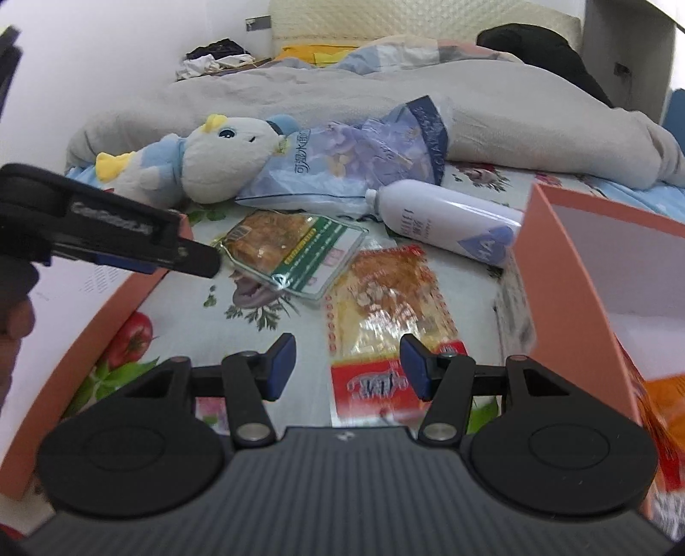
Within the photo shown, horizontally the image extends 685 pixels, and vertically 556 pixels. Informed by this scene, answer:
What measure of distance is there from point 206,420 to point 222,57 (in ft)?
6.305

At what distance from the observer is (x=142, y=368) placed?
0.673 feet

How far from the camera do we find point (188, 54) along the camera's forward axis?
137.5cm

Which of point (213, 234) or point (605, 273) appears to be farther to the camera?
point (213, 234)

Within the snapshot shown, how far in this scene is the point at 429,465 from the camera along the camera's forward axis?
46 mm

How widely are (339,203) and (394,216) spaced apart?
70 mm

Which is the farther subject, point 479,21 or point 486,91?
point 479,21

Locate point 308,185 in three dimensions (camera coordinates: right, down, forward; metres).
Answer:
(-0.044, -0.089, 0.351)

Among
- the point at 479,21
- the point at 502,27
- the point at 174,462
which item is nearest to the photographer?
the point at 174,462

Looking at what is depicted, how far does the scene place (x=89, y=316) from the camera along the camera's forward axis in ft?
0.785

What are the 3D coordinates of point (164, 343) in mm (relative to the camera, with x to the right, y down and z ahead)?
(-152, 66, 228)

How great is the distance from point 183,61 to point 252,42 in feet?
1.515

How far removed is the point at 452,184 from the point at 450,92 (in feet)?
0.827

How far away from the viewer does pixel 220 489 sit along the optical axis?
0.039 meters

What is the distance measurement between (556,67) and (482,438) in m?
1.145

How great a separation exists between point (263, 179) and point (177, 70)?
166.7 cm

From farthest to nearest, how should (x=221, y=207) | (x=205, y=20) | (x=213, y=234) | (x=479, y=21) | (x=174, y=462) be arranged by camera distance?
1. (x=205, y=20)
2. (x=479, y=21)
3. (x=221, y=207)
4. (x=213, y=234)
5. (x=174, y=462)

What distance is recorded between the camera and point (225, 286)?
0.280 m

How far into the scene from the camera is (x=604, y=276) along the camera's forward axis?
0.705 feet

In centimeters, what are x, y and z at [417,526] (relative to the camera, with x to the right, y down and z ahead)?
(1.0, 3.8, 3.4)

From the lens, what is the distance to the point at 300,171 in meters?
0.354

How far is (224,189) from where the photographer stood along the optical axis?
337 millimetres
